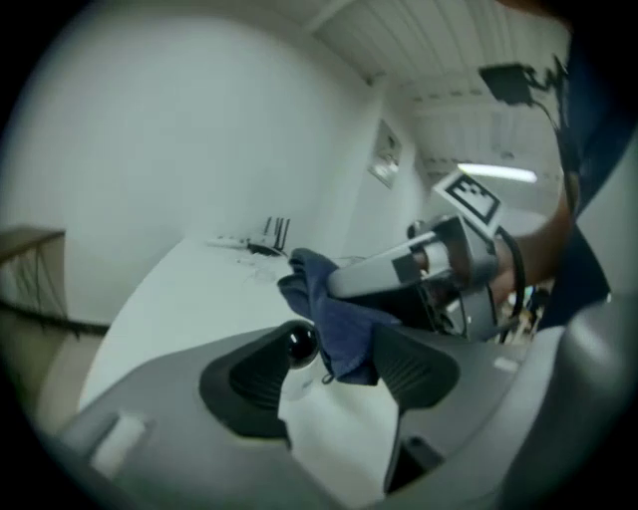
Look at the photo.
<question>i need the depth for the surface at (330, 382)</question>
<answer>0.204 m</answer>
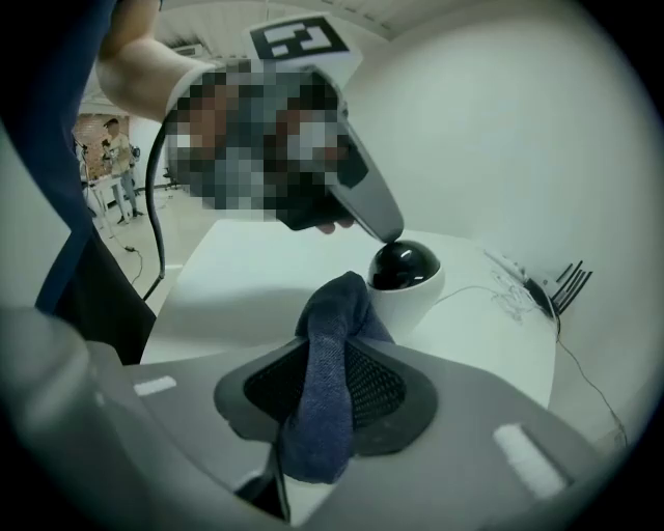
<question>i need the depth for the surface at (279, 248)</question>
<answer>0.284 m</answer>
